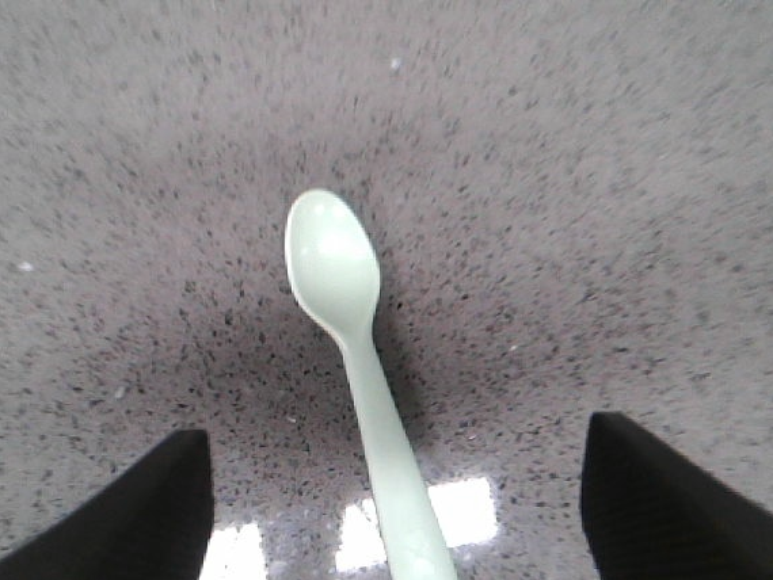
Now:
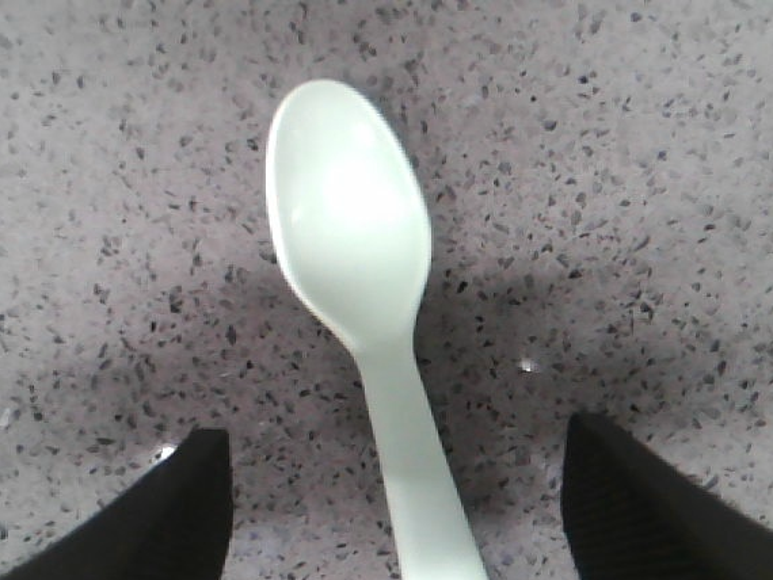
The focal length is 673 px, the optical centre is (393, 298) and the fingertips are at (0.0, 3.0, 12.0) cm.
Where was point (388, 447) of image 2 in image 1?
[359, 397]
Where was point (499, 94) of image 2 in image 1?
[414, 198]
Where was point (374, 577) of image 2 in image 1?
[353, 490]
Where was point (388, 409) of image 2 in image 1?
[359, 376]
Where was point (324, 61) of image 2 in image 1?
[316, 182]
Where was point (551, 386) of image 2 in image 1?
[456, 364]
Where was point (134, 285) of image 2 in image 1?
[204, 309]
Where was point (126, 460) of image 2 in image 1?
[196, 417]
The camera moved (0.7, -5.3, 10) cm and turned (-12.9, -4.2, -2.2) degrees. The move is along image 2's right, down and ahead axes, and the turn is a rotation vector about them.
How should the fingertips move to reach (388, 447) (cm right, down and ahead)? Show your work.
Match in image 1: (359, 397)
Lens distortion: small
Without the rotation = (359, 397) rotated by (12.9, 4.2, 2.2) degrees = (408, 244)
Disparity in y = 244 - 447 = -203 px
Pixels from centre = 244 - 298 = -54 px
Depth = (focal length · move down - pixels from centre · move ahead) / disparity = (673 · (-5.3) - (-54) · 10) / (-203) = (-3566.9 - (-540)) / (-203) = -3026.9 / (-203) = 14.9 cm
Right of the camera = (x - centre x) · depth / focal length = (388 - 393) · 14.9 / 673 = -0.1 cm
Down from the camera = (y - centre y) · depth / focal length = (447 - 298) · 14.9 / 673 = 3.3 cm
From the fingertips = (right, down, depth) - fingertips = (-0.1, 3.3, 14.9) - (0.0, 3.0, 12.0) = (-0.1, 0.3, 2.9) cm
Would the fingertips close on that exact spot? no
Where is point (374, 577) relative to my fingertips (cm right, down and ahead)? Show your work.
Match in image 1: (353, 490)
Lens distortion: small
Without the rotation = (353, 490) rotated by (12.9, 4.2, 2.2) degrees = (399, 333)
Disparity in y = 333 - 577 = -244 px
Pixels from centre = 333 - 298 = 35 px
Depth = (focal length · move down - pixels from centre · move ahead) / disparity = (673 · (-5.3) - 35 · 10) / (-244) = (-3566.9 - 350) / (-244) = -3916.9 / (-244) = 16.1 cm
Right of the camera = (x - centre x) · depth / focal length = (374 - 393) · 16.1 / 673 = -0.5 cm
Down from the camera = (y - centre y) · depth / focal length = (577 - 298) · 16.1 / 673 = 6.7 cm
From the fingertips = (right, down, depth) - fingertips = (-0.5, 6.7, 16.1) - (0.0, 3.0, 12.0) = (-0.5, 3.7, 4.1) cm
Would the fingertips close on that exact spot? no
